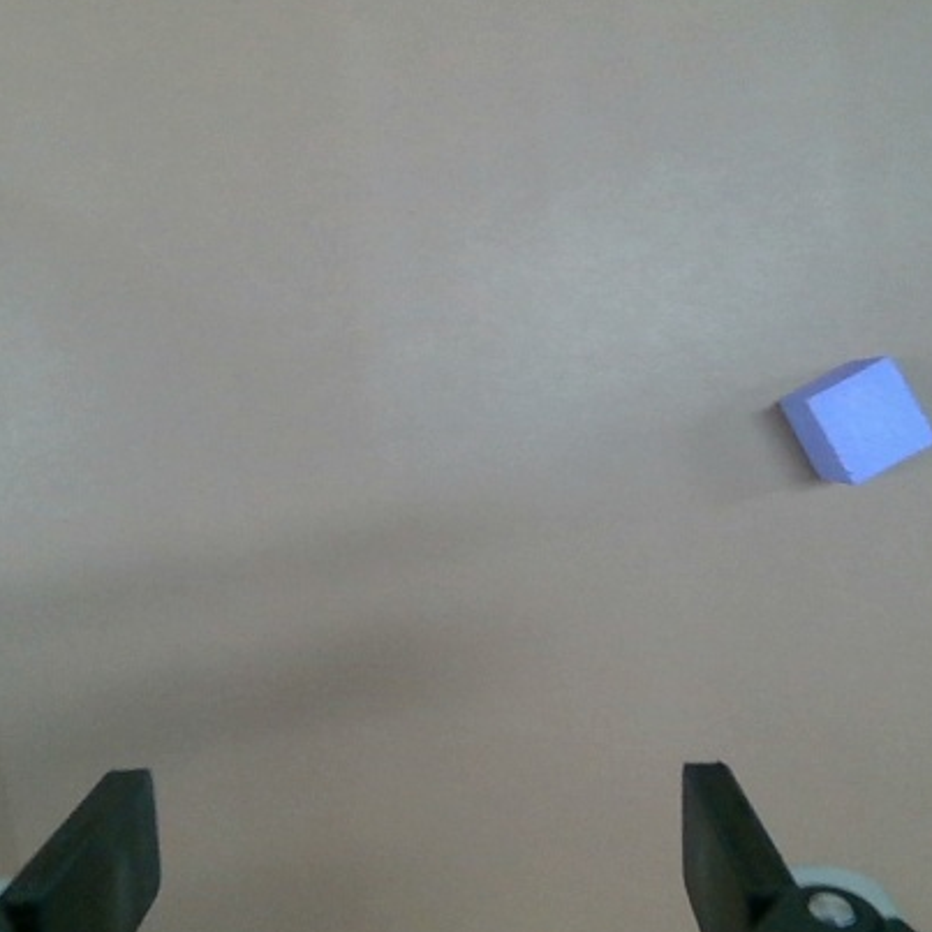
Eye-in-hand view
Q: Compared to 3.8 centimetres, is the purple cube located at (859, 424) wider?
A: Yes.
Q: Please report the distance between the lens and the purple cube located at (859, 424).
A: Roughly 21.8 inches.
